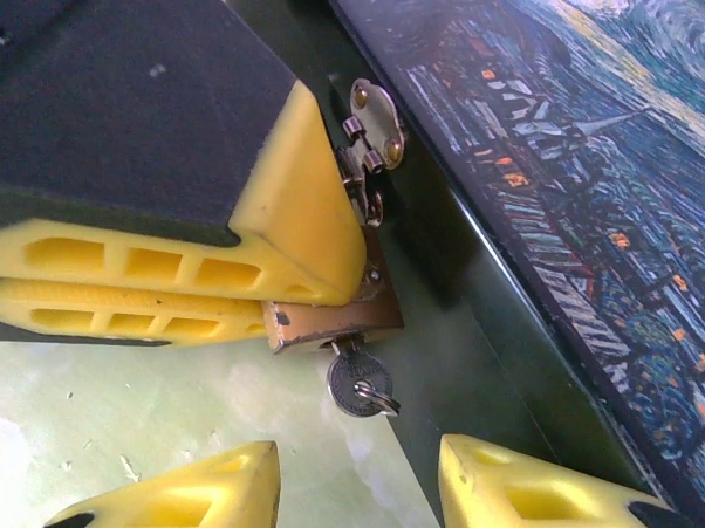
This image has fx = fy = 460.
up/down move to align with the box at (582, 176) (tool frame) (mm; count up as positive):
+51
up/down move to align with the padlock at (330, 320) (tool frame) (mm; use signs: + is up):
+25
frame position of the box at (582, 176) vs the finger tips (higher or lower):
higher
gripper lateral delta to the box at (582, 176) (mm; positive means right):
+49
